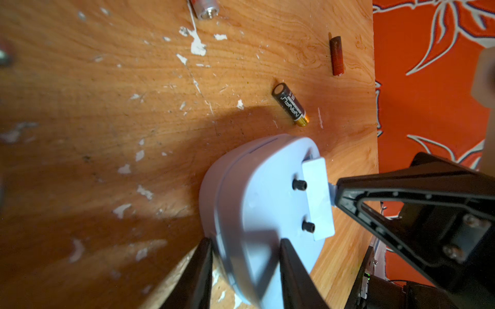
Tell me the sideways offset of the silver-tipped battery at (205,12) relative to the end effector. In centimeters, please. left by 2.6
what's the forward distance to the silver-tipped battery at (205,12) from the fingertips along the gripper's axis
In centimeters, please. 5.8
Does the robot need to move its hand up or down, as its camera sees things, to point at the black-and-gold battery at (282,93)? up
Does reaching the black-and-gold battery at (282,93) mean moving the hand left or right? right
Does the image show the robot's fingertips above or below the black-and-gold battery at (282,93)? below
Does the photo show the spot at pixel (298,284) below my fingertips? yes
